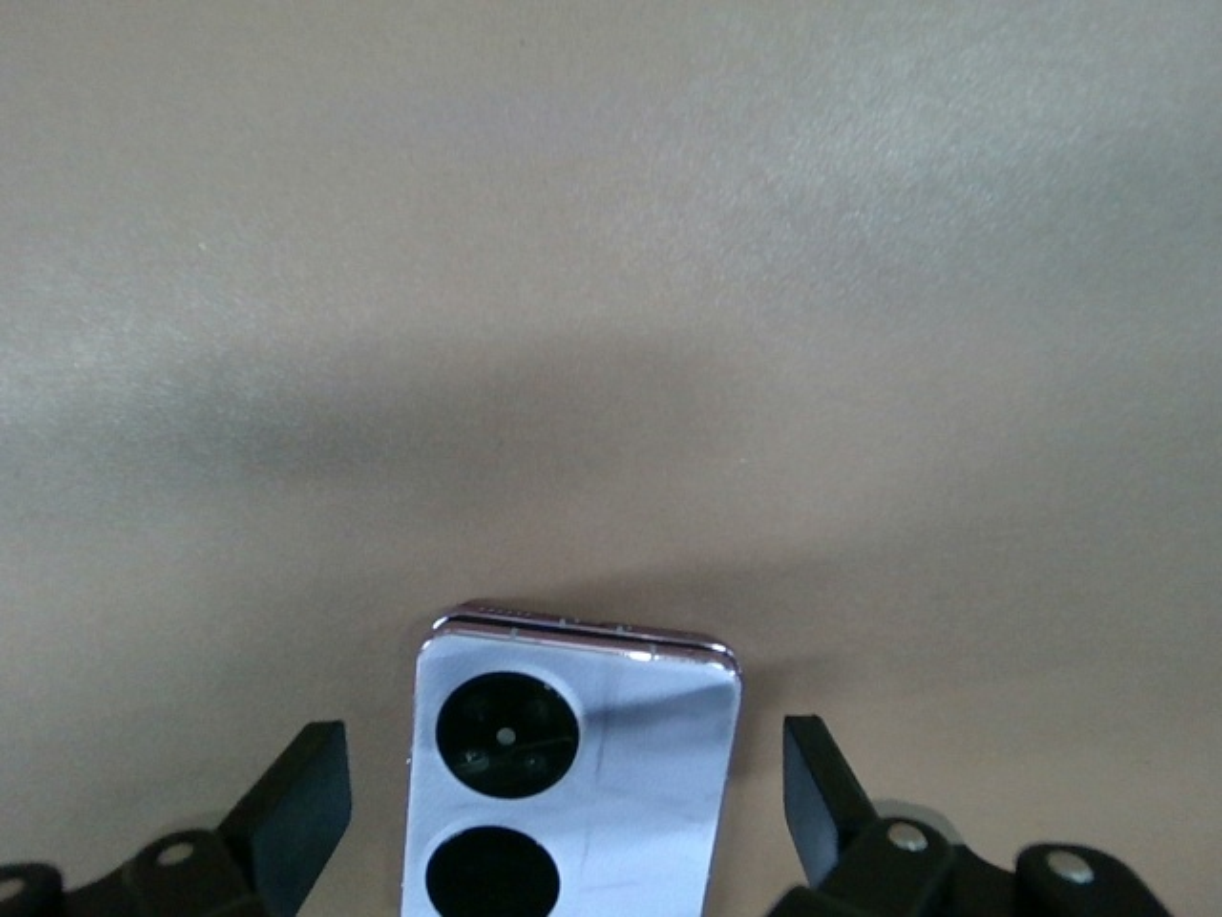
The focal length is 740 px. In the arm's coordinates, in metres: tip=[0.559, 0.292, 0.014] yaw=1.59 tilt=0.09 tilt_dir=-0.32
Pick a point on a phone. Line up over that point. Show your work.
Phone: at (571, 755)
Going straight down, the gripper lands at: (567, 728)
Error right in the picture ≈ 0.001 m
Error up in the picture ≈ -0.007 m
Picture right, in the arm's axes = (cos(yaw), sin(yaw)) = (cos(1.59), sin(1.59)) = (-0.019, 1.000)
Picture up, in the arm's axes = (-sin(yaw), cos(yaw)) = (-1.000, -0.019)
Move = error right × picture right + error up × picture up = 0.001 × (-0.019, 1.000) + (-0.007) × (-1.000, -0.019) = (0.007, 0.001) m
Goal = tip + move = (0.559, 0.292) + (0.007, 0.001) = (0.566, 0.293) m
Distance to move = √(0.007² + 0.001²) = 0.007 m
Lined up to begin with (within 0.02 m)? 0.007 < 0.02, so yes
